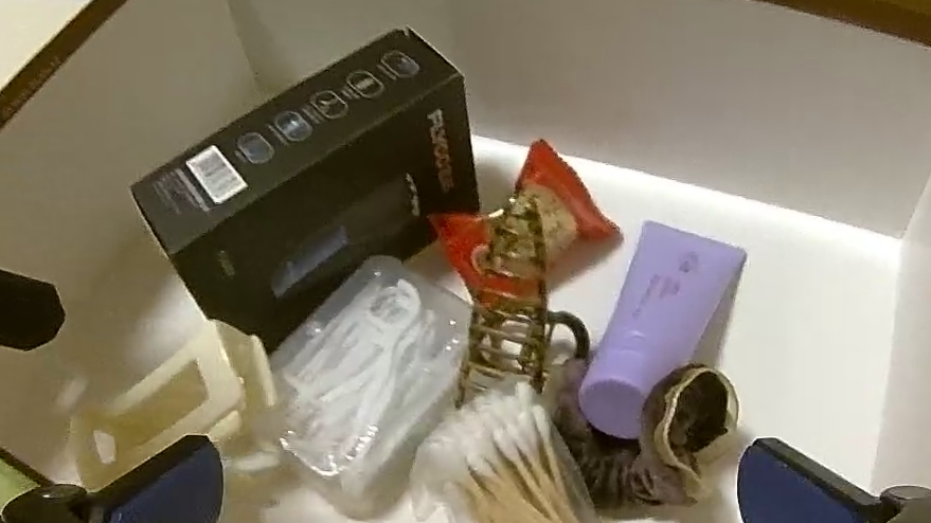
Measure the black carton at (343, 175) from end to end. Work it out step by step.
Actual size ~ 12.5 cm
Edges: (182, 280), (464, 98)
Size in the image = sqrt((464 - 182)**2 + (280 - 98)**2) = 336 px
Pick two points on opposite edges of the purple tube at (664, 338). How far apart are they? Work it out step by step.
Actual size ~ 3.2 cm
Edges: (611, 317), (695, 350)
Size in the image = sqrt((695 - 611)**2 + (350 - 317)**2) = 90 px
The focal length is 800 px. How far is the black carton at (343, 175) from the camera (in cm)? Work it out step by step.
Distance = focal length * actual size / size in the image = 800 * 12.5 / 336 = 29.8 cm
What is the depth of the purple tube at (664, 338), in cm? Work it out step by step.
Distance = focal length * actual size / size in the image = 800 * 3.2 / 90 = 28.4 cm
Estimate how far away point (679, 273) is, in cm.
29.7
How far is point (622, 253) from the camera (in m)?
0.333
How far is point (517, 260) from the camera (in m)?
0.254
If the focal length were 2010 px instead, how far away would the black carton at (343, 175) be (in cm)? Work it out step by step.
Distance = focal length * actual size / size in the image = 2010 * 12.5 / 336 = 74.8 cm
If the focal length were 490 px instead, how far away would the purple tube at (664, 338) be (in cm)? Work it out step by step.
Distance = focal length * actual size / size in the image = 490 * 3.2 / 90 = 17.4 cm
